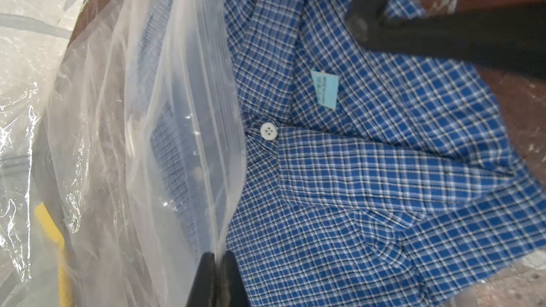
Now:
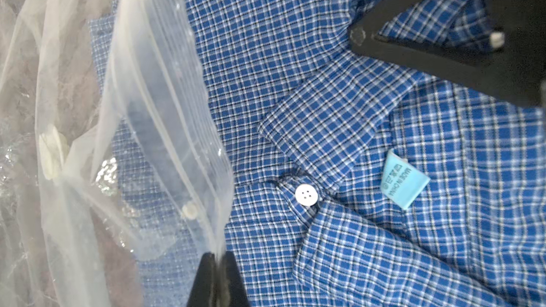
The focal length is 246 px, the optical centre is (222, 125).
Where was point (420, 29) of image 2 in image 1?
moved
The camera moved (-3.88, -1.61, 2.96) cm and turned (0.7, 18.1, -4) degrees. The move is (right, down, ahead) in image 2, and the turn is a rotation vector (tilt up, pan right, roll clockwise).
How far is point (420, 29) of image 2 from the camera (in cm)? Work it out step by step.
Match in image 1: it moved, so can't triangulate
Depth by eye: about 11.9 cm
